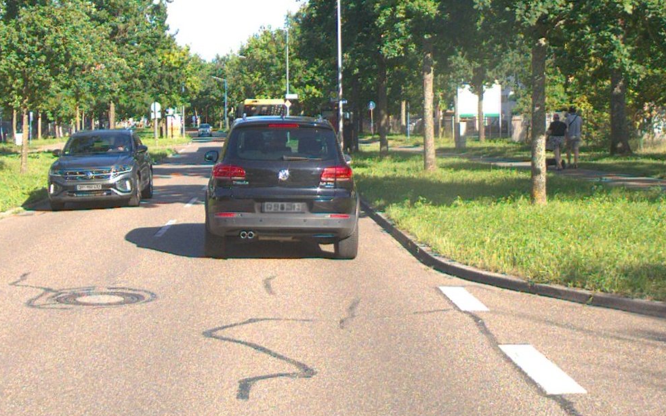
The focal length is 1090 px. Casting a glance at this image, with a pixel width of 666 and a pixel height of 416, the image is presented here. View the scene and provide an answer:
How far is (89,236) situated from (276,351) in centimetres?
902

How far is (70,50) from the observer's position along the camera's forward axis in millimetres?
38613

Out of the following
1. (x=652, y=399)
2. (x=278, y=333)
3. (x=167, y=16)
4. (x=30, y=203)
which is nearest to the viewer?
(x=652, y=399)

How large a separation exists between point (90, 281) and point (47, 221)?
8575 millimetres

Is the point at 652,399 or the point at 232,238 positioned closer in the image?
the point at 652,399

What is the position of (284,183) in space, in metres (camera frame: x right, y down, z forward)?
(-0.54, -0.26, 12.04)

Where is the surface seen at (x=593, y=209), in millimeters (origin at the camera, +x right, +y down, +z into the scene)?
(3947, 22, 16788)

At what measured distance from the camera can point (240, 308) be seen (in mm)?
9497

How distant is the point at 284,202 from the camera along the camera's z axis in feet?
39.5

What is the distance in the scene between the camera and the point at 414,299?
10179 mm

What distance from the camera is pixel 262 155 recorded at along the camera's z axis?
12099 millimetres

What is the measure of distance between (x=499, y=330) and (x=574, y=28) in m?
9.49

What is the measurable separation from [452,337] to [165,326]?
87.4 inches

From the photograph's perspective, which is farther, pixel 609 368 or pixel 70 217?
pixel 70 217

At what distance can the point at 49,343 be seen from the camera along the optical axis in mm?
7933

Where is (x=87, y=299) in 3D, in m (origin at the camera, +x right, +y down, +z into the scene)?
(-2.24, 0.79, 9.96)

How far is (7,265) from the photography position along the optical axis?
1267cm

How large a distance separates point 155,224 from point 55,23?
1903 cm

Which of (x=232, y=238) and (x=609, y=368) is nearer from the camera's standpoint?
(x=609, y=368)

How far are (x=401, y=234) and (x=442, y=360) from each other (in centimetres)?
881

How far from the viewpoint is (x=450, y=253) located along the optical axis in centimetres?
1290

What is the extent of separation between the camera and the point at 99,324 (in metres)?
8.64

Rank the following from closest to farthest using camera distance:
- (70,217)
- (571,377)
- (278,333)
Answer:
1. (571,377)
2. (278,333)
3. (70,217)
